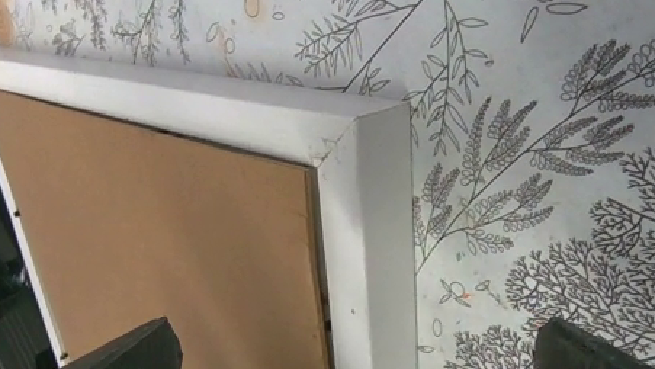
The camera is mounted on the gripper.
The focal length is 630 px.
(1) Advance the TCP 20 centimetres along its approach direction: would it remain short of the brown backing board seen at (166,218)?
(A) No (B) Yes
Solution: A
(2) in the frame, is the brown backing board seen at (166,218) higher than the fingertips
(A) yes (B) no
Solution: A
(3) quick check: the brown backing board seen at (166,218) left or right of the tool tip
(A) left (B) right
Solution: A
